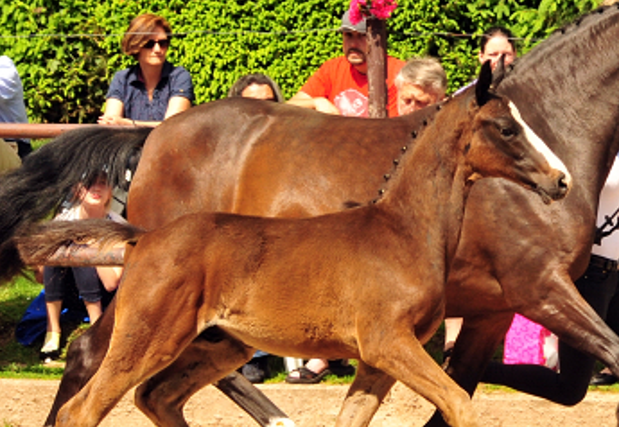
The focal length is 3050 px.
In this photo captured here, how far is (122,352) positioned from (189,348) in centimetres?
131

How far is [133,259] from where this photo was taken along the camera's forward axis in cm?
1103

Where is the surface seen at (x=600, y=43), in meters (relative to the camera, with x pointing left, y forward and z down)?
(-1.30, 13.61, -0.76)

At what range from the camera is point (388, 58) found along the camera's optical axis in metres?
18.1

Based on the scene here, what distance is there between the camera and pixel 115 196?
16910mm

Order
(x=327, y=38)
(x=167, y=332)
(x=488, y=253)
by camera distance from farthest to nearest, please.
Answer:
(x=327, y=38) > (x=488, y=253) > (x=167, y=332)

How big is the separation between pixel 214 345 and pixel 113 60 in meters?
12.5

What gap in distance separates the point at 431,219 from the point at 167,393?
5.16ft

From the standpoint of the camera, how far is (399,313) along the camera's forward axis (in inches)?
426

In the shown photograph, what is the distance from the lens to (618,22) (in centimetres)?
1368

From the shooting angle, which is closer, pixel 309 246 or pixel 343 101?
pixel 309 246

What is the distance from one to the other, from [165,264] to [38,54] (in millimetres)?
13648

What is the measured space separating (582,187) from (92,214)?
4.58 m

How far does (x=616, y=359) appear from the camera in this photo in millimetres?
12673

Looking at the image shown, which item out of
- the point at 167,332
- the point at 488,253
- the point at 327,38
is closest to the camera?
the point at 167,332

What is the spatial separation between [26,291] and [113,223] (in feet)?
26.9

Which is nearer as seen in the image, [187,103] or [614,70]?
[614,70]

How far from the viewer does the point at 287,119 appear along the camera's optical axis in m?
14.1

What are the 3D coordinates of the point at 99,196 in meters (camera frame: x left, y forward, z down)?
(1.17, 17.04, -0.09)

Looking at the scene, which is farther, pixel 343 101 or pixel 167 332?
pixel 343 101

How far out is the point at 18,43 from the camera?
2427 cm

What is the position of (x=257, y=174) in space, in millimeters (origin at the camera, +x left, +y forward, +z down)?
(235, 13804, -174)

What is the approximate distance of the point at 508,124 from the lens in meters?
11.2
